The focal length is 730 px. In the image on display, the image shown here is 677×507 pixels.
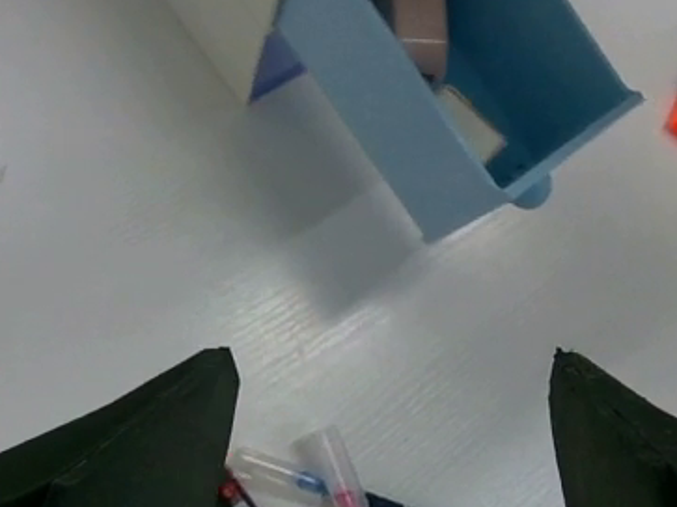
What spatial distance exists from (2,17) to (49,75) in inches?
1.38

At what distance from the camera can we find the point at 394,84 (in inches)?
10.06

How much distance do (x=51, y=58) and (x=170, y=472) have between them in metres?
0.31

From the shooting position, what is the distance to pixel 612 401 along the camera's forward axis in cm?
10.7

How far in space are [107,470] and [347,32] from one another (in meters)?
0.20

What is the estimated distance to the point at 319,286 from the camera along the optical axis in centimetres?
37.5

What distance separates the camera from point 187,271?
0.36 metres

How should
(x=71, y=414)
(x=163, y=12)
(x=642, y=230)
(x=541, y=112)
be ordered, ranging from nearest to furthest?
(x=541, y=112)
(x=71, y=414)
(x=163, y=12)
(x=642, y=230)

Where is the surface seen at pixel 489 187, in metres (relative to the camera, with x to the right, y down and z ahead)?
(0.051, -0.022, 0.243)

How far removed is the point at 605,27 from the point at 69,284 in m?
0.35

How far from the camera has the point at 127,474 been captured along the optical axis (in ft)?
0.32

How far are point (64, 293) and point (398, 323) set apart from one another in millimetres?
160

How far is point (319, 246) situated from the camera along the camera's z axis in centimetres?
37.9

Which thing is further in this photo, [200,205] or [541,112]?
[200,205]

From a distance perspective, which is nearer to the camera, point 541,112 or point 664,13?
point 541,112

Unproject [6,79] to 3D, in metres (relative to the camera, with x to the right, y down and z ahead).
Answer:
(-0.155, -0.082, 0.364)

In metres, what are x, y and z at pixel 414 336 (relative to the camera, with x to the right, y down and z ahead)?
(0.040, 0.044, 0.380)

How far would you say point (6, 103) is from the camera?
0.36 metres

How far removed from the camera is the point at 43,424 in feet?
1.09

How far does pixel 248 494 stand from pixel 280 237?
0.412 feet

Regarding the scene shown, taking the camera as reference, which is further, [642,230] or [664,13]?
[664,13]

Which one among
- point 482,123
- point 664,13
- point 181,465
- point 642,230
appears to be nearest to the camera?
point 181,465

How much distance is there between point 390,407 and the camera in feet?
1.21
